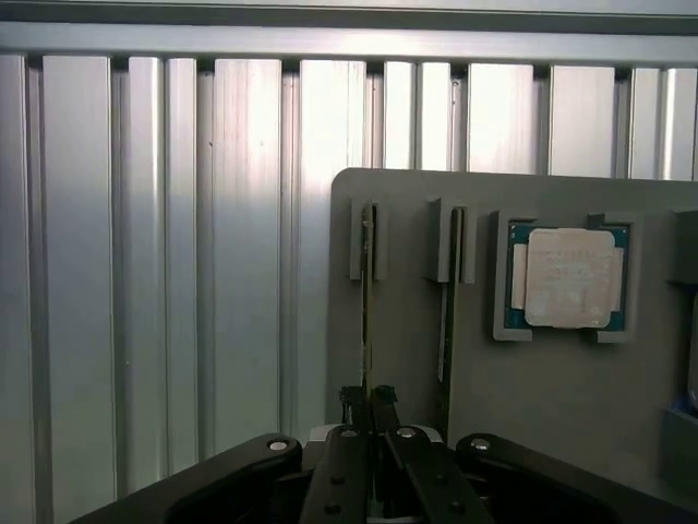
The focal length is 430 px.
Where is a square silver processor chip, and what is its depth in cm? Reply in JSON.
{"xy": [570, 266], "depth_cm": 18.6}
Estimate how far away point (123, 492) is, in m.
0.208
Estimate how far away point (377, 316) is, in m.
0.199
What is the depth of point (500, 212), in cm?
18.8
